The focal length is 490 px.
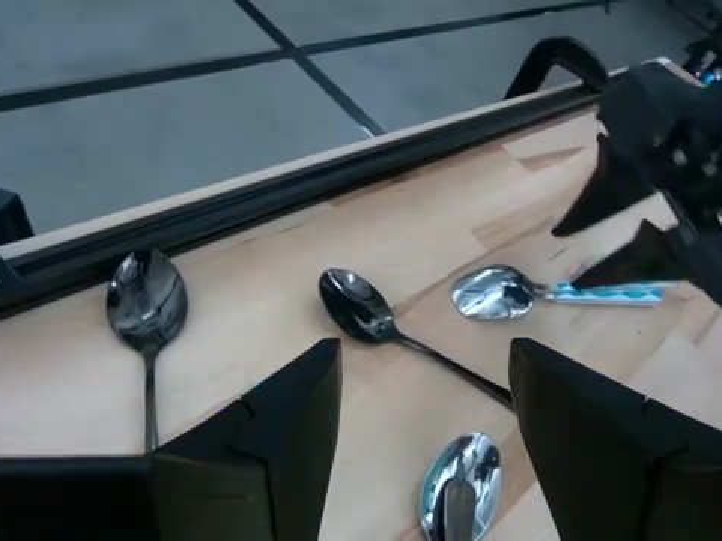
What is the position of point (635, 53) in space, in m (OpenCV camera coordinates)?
(1.756, -1.390, 3.030)

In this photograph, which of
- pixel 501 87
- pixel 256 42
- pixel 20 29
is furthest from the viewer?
pixel 501 87

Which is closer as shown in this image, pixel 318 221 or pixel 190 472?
pixel 190 472

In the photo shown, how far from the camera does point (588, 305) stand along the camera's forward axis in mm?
357

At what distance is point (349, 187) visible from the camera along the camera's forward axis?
0.367 meters

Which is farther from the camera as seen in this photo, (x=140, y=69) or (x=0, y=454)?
(x=140, y=69)

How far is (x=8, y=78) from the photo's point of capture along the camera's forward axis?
1.511 meters

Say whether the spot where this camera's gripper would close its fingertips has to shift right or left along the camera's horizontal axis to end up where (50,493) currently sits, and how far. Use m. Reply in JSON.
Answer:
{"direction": "left", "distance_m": 0.038}

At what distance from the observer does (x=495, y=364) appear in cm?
30.4

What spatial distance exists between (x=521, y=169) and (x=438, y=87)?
1836 mm

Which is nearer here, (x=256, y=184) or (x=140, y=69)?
(x=256, y=184)

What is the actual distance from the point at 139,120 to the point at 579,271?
4.968 feet

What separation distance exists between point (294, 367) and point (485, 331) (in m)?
0.249

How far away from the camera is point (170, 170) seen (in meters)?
1.446

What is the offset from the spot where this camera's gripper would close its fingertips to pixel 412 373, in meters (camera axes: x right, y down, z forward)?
(0.016, 0.040, 0.176)

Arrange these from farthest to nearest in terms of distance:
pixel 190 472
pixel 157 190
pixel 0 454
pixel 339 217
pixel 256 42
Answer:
pixel 256 42 > pixel 157 190 > pixel 339 217 > pixel 0 454 > pixel 190 472

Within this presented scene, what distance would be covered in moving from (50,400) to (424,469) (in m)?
0.184

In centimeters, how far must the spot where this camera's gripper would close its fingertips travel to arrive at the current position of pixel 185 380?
17.9

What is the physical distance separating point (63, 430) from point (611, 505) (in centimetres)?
23.3

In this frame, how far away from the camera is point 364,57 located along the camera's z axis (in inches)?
83.27

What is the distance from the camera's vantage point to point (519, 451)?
0.271m

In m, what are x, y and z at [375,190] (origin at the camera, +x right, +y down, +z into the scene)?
(0.011, -0.061, 0.373)

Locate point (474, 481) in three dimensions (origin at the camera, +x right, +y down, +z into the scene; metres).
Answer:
(0.057, 0.105, 0.238)

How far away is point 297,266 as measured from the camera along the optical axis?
0.311 meters

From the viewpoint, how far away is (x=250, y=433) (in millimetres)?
65

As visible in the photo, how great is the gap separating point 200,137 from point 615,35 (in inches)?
114.51

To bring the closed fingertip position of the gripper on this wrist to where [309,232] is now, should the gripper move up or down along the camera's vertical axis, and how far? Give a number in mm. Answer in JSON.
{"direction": "up", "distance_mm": 46}
